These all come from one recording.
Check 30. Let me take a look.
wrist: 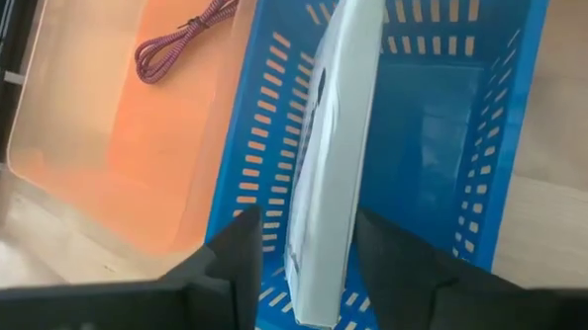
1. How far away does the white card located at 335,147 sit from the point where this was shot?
About 9.1cm.
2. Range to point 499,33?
About 12.1cm.
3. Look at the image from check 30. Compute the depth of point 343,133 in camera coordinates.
About 9.1cm.
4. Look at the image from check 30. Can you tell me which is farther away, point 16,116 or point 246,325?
Point 16,116.
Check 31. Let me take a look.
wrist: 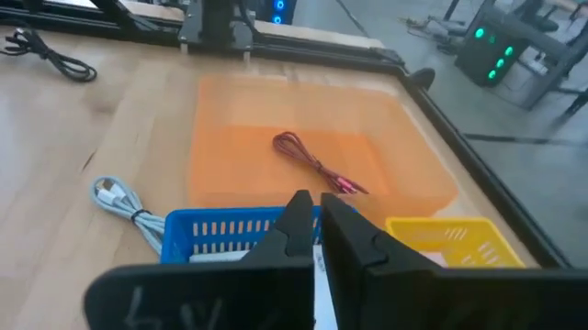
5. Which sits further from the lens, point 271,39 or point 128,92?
Point 271,39.
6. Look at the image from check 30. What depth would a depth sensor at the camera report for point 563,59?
About 13.9cm.
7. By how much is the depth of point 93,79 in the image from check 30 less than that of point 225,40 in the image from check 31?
20.1cm.
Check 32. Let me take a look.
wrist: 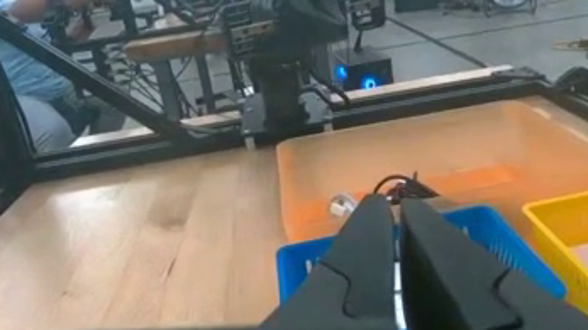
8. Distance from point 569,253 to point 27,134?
About 68.7cm.
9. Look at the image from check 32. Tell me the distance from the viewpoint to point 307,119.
About 75.7cm.
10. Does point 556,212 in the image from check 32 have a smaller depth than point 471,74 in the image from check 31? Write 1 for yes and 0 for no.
1
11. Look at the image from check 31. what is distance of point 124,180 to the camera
About 29.7cm.
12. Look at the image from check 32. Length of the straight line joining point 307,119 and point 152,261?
About 31.9cm.
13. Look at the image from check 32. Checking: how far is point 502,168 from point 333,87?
About 30.6cm.
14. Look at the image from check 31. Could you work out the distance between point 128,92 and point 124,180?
About 16.2cm.
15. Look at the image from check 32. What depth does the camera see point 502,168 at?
About 55.4cm.
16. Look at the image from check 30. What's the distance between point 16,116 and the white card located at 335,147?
About 45.9cm.
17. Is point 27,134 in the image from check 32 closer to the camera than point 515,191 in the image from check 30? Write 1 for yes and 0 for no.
0
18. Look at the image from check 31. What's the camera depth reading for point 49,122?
About 33.3cm.
